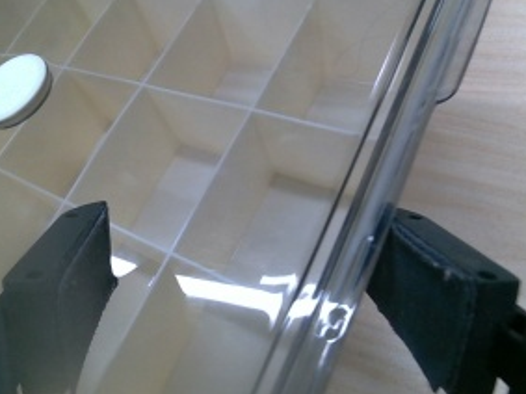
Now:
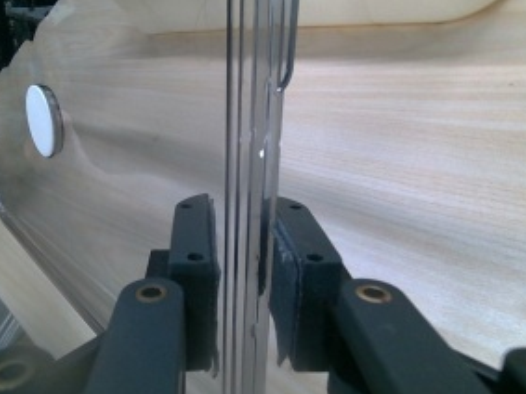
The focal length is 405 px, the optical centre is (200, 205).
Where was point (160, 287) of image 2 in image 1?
on the gripper
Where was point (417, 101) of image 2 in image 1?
out of view
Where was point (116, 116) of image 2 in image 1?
out of view
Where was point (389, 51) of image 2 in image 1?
out of view
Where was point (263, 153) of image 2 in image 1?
moved
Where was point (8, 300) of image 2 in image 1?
out of view
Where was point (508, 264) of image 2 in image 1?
out of view
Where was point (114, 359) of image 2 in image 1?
on the gripper
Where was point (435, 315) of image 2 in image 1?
out of view
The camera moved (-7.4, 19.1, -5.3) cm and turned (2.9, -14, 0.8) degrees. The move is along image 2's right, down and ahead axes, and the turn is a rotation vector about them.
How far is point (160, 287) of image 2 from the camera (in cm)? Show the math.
Match in image 1: it moves with the camera, so can't triangulate
Depth ≈ 7.3 cm
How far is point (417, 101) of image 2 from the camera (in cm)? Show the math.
Match in image 1: out of view, so can't triangulate
Depth ≈ 18.0 cm
